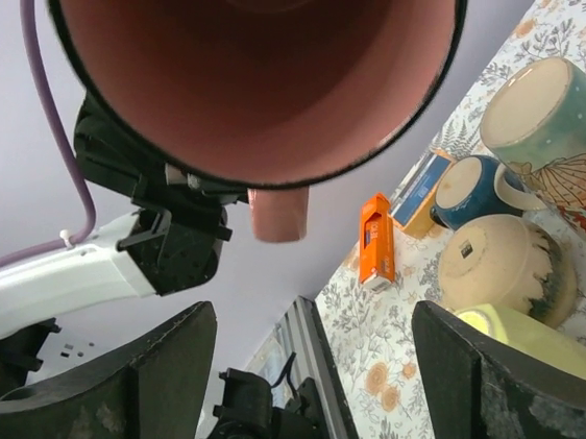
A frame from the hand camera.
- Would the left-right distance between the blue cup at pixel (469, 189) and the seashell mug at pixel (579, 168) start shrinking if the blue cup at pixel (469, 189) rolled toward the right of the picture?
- Yes
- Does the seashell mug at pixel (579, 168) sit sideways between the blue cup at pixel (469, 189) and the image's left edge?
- No
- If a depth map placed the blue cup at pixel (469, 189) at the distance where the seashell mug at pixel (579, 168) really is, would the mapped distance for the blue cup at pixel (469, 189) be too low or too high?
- Too low
